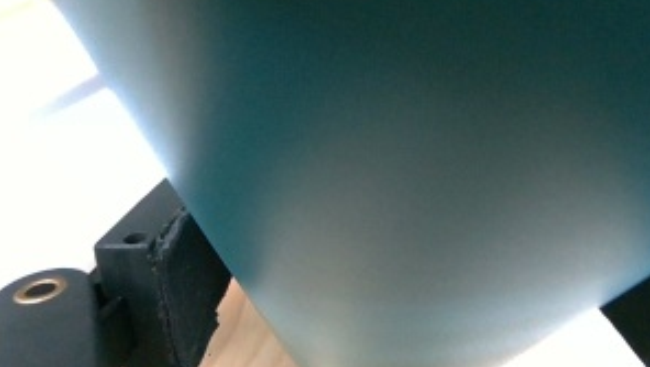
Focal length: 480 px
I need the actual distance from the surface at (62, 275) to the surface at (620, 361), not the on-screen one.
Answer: Roughly 18.1cm
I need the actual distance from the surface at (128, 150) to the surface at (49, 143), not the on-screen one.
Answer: Roughly 3.7cm
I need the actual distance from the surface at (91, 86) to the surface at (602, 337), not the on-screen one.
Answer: Roughly 26.4cm
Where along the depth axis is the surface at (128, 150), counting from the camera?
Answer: Roughly 23.4cm
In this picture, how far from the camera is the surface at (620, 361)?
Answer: Roughly 16.5cm
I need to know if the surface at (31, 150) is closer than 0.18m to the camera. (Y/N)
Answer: N
